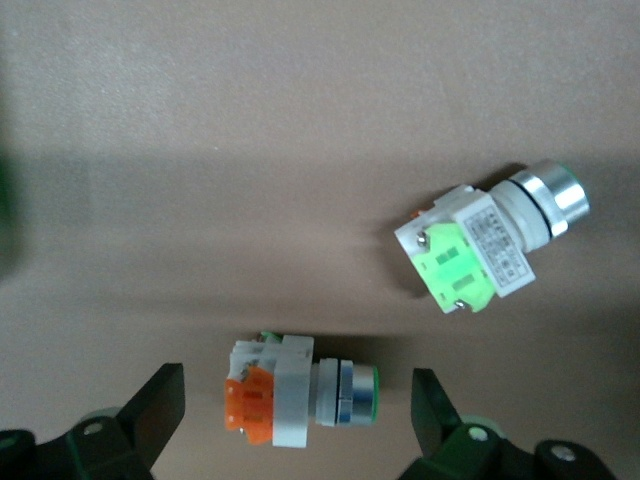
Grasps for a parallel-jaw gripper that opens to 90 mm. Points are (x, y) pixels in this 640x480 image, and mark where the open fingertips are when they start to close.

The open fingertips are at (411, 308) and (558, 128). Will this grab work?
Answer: Yes

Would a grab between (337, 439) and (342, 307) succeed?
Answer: Yes

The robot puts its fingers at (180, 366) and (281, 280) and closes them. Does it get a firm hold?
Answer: No

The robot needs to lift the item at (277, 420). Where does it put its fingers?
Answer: [[220, 355], [391, 384]]

